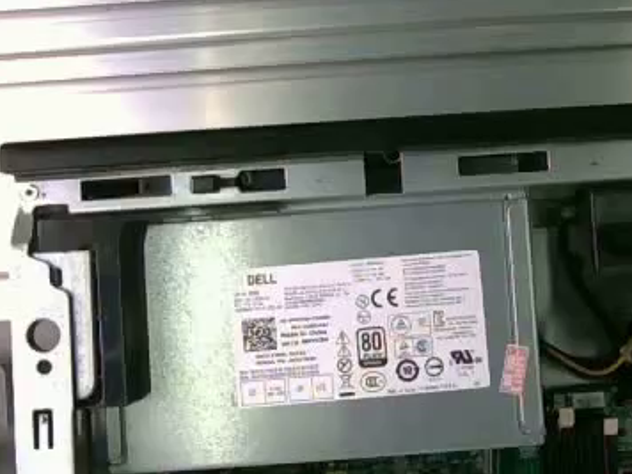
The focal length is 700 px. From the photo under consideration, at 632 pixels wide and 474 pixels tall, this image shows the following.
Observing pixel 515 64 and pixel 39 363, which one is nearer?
pixel 39 363

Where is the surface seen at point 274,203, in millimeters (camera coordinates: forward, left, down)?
(213, 12, -10)

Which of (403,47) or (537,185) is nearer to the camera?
(537,185)

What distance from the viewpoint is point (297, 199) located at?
0.695 ft

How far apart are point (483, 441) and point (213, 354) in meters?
0.087

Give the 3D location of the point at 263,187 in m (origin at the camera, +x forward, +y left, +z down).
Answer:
(0.211, 0.015, -0.015)

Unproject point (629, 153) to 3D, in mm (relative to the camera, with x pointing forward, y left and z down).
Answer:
(200, -94, -25)

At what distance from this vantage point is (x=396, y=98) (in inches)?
14.85

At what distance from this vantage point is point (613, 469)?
1.095 ft

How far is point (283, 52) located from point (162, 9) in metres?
0.070

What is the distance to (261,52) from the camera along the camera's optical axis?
1.268ft

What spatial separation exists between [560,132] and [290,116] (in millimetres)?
202

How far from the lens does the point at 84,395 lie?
0.691ft

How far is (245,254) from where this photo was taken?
0.220 metres

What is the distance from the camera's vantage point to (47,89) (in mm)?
398

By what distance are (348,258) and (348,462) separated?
169 mm

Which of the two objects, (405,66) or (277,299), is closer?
(277,299)

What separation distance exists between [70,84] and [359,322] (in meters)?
0.256

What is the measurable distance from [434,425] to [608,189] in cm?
9.1

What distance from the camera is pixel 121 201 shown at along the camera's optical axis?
21.6 cm

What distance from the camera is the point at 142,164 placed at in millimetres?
215
